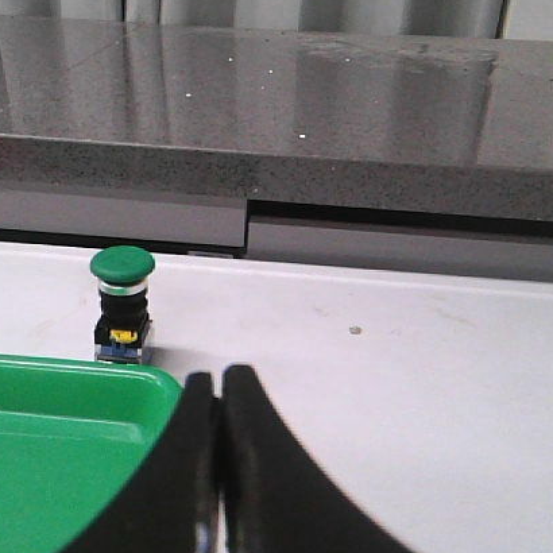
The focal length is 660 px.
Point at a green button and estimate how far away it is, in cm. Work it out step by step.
Pixel: (120, 266)
Edges: (91, 265), (154, 265)
Size in the image = 154 - 91 = 63 px
True size ≈ 3.7 cm
Depth = focal length × true size / size in the image = 660 × 3.7 / 63 = 38.8 cm
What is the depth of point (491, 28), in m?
1.031
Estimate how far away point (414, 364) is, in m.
0.435
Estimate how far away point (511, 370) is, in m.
0.433
